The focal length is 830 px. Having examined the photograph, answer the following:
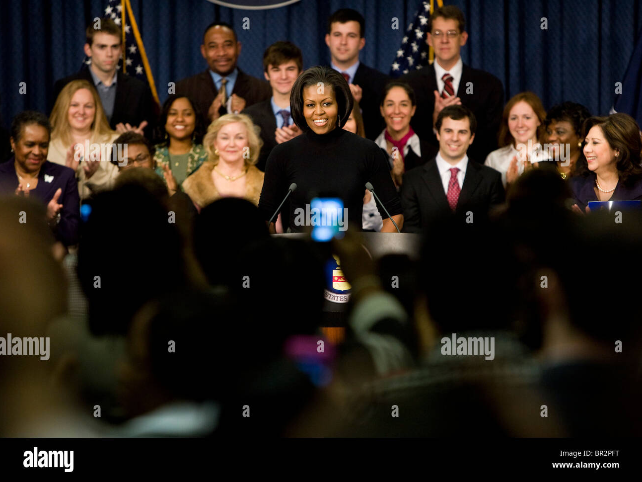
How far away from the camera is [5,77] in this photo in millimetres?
5841

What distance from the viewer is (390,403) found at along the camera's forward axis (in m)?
1.50

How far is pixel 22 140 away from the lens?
13.9 ft

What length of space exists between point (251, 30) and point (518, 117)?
2.32 m

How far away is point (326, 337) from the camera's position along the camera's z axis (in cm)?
236

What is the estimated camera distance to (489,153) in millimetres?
4789

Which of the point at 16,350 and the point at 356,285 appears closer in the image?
the point at 16,350

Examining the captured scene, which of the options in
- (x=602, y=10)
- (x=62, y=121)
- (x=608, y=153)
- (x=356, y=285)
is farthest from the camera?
(x=602, y=10)

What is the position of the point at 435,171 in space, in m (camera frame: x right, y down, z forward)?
(0.59, -0.36, 4.32)

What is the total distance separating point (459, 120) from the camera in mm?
4379

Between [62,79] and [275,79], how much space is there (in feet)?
4.16

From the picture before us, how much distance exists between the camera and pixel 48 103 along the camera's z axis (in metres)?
5.86

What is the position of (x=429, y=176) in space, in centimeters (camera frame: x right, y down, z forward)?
(56, -33, 431)

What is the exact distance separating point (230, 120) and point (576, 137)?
1.85 metres

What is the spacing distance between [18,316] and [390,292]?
102cm

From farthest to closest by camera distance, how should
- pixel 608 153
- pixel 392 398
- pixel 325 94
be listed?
1. pixel 608 153
2. pixel 325 94
3. pixel 392 398

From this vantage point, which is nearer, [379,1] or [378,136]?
[378,136]

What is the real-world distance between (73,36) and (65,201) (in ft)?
7.31

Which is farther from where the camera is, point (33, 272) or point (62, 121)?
point (62, 121)

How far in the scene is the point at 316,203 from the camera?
3.00 metres

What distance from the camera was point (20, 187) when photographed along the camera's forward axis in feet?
13.5

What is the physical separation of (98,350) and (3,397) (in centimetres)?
26

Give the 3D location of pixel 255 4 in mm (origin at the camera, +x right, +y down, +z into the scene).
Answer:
(-451, -1624, 5735)
